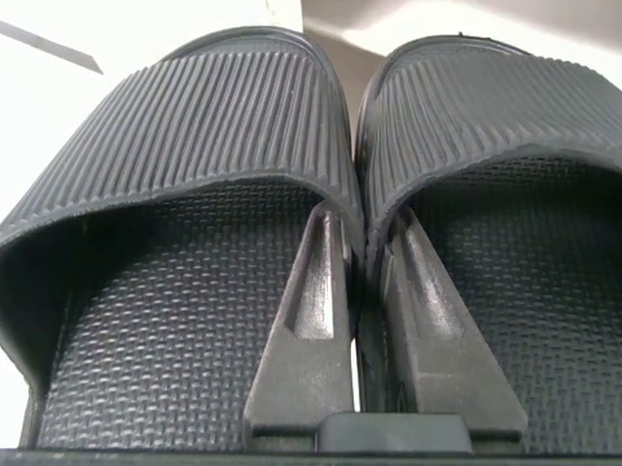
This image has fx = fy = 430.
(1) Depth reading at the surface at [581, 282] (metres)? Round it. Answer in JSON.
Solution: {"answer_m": 0.11}
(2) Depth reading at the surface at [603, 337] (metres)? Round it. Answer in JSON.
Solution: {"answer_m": 0.11}
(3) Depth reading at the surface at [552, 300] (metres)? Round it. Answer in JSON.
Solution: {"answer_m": 0.11}
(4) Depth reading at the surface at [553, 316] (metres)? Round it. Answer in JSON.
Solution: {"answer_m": 0.11}
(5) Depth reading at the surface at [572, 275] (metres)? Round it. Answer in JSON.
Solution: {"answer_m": 0.11}
